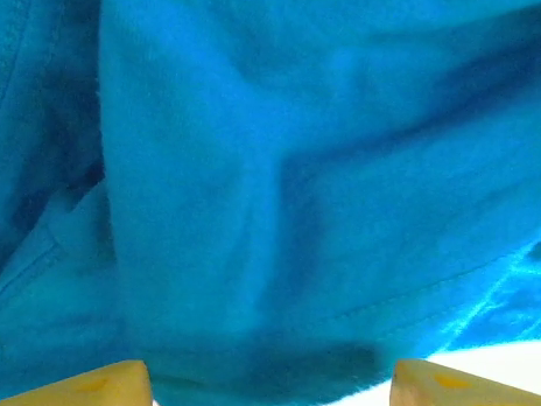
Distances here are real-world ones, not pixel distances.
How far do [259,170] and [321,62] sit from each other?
0.03 metres

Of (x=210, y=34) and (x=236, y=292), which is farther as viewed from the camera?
(x=236, y=292)

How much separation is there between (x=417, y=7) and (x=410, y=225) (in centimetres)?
4.7

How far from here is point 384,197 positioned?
0.356ft

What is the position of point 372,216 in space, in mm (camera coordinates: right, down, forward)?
(24, 3, 110)

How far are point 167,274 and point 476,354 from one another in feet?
0.79

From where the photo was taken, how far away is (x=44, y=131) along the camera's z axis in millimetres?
102

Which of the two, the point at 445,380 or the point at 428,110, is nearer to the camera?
the point at 445,380

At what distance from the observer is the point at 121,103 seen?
91 millimetres

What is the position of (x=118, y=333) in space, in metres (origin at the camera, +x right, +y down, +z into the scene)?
(-0.039, 0.033, 0.116)

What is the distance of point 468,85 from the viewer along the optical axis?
0.11 metres

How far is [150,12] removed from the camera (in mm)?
85

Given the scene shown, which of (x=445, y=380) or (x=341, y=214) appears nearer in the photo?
(x=445, y=380)

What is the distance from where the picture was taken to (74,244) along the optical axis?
0.316 feet

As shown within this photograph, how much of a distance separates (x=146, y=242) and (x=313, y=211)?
0.04 m

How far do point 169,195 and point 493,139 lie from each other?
76 mm

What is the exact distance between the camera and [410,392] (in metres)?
0.08

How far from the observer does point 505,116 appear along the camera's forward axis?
0.11 meters

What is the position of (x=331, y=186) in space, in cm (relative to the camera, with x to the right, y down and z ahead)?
(1.4, -0.4, 10.8)

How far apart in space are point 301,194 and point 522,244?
0.187 feet

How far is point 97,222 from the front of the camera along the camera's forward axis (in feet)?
0.32
